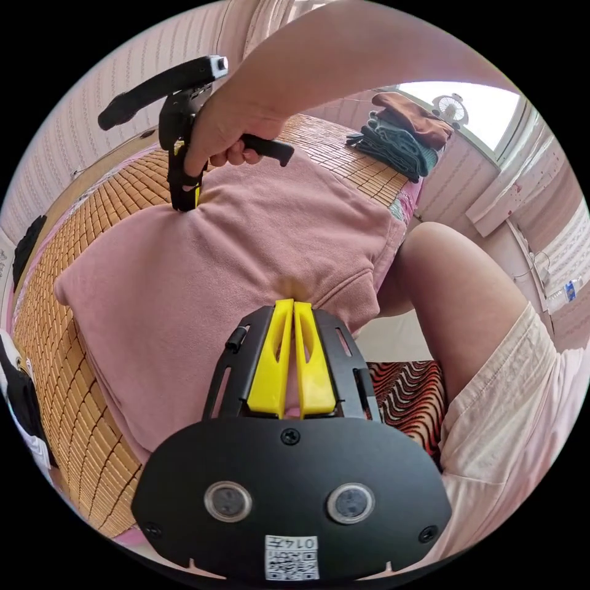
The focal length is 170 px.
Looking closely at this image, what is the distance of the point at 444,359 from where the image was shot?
189 mm

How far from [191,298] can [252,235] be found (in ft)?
0.314

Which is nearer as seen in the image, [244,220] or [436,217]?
[244,220]

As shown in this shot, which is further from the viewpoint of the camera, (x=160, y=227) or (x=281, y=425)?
(x=160, y=227)

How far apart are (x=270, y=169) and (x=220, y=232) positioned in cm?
14.7

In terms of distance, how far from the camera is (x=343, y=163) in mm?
357

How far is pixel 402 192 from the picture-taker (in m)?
0.351

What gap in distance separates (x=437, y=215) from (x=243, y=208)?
168.1cm

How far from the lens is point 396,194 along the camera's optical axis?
1.088ft

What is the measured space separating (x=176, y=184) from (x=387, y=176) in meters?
0.508

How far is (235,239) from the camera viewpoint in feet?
0.598

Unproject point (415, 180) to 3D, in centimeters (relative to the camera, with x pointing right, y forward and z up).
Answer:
(38.7, 39.7, 39.2)

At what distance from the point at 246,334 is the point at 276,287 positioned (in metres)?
0.085

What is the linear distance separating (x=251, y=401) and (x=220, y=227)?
19.4cm

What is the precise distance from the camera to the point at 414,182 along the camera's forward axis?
40.5 centimetres

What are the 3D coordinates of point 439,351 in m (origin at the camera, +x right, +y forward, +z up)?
(0.216, 0.202, -0.075)

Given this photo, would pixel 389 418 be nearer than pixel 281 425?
No

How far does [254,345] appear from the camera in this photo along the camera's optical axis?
85 millimetres

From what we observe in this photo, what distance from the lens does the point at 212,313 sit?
15.1 cm

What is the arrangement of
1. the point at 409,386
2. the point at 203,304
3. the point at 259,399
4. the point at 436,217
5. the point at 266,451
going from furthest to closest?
the point at 436,217, the point at 409,386, the point at 203,304, the point at 259,399, the point at 266,451

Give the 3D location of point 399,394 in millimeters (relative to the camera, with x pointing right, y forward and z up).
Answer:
(152, 207, -137)

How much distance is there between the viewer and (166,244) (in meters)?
0.167

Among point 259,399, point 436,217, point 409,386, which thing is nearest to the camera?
point 259,399
